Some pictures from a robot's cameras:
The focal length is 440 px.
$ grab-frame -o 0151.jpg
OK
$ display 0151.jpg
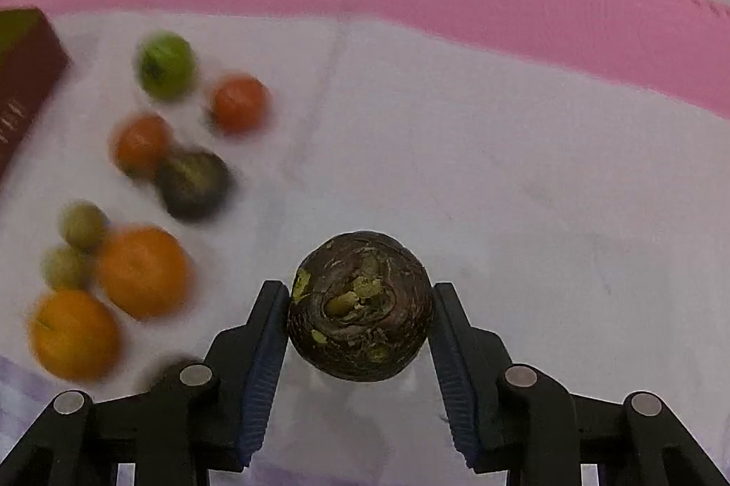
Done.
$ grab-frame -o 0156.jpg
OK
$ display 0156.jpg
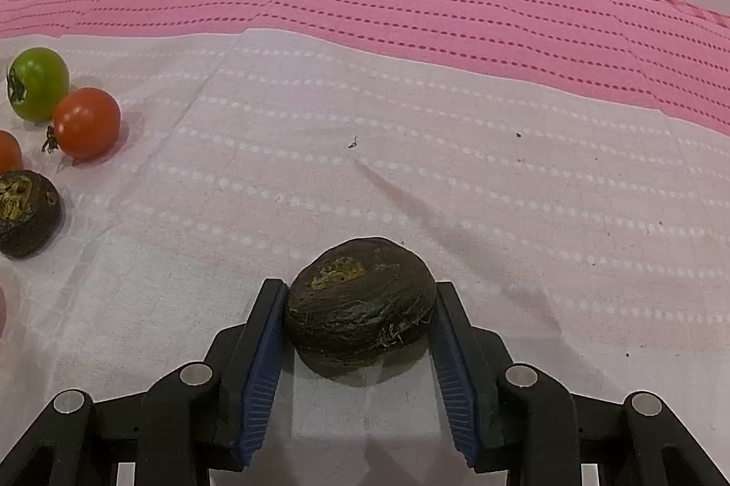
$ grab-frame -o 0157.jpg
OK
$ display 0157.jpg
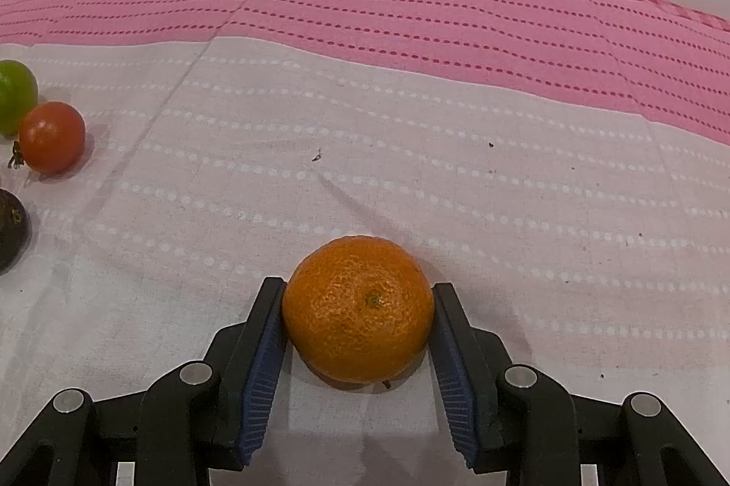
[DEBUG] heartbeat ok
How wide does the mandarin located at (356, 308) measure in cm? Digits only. 3.8
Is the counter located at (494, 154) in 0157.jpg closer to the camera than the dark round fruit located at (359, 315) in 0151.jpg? no
